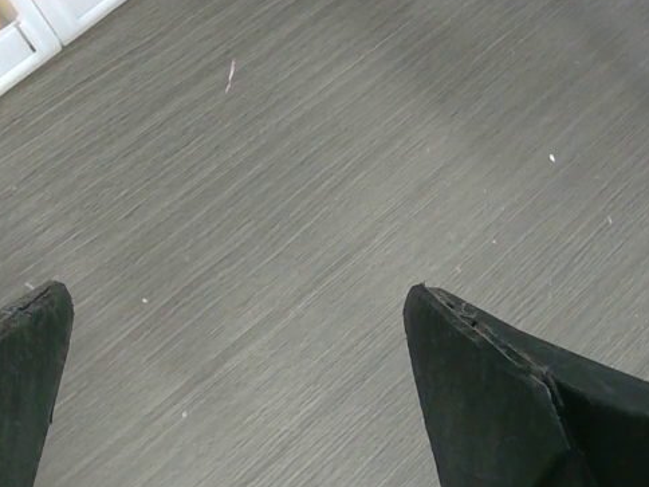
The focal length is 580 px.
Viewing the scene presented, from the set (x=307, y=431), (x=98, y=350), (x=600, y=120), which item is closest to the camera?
(x=98, y=350)

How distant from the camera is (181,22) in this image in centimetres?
38.1

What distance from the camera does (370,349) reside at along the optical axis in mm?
386

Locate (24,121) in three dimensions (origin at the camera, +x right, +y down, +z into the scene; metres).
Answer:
(-0.190, -0.077, 0.345)

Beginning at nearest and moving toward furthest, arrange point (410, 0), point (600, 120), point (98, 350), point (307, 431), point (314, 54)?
point (98, 350) < point (307, 431) < point (314, 54) < point (410, 0) < point (600, 120)

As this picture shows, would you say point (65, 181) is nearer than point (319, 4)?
Yes

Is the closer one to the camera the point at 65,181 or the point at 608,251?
the point at 65,181

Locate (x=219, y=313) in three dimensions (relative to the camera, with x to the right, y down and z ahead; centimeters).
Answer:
(-6.7, 4.4, 36.2)

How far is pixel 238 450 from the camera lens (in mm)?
354

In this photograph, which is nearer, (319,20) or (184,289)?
(184,289)

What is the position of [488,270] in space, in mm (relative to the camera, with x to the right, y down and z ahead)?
(111, 18, 416)

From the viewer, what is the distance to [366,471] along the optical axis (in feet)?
1.227

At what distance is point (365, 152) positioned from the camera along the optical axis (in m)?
0.404

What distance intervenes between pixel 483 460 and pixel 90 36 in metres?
0.360

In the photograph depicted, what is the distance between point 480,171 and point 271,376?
206 millimetres

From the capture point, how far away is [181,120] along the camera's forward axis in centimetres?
37.2

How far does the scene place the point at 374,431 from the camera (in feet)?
1.243

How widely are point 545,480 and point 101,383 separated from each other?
11.97 inches

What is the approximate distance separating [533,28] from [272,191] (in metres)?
0.242

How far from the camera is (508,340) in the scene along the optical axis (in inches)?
4.20

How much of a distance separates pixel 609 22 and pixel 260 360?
14.82 inches

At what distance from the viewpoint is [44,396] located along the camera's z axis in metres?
0.123

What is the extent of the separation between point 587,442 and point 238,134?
0.332 metres
